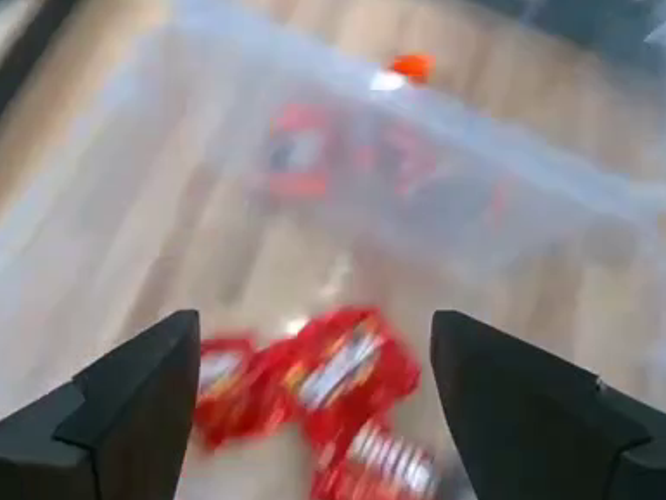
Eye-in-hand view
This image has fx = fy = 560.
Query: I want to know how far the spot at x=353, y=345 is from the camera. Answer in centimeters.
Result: 33.7
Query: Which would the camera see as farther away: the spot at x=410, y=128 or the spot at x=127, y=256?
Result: spot at x=127, y=256
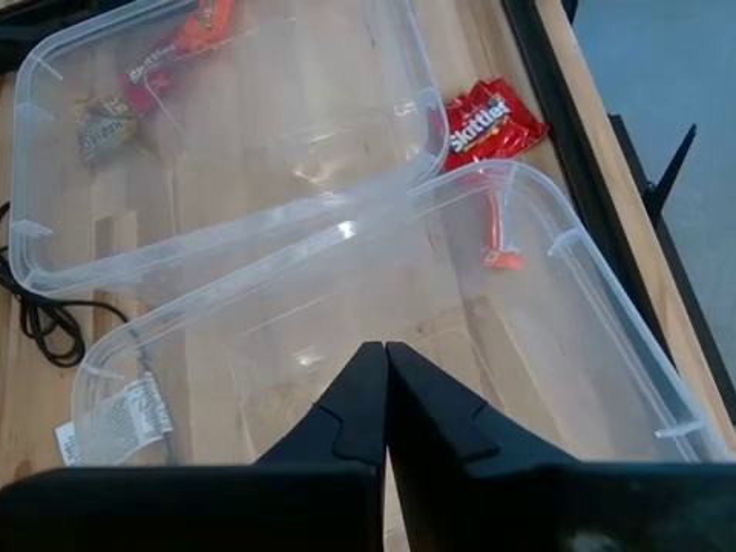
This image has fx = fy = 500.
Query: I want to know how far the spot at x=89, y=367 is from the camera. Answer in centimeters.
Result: 40.6
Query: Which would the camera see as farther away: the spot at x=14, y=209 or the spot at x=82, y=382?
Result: spot at x=82, y=382
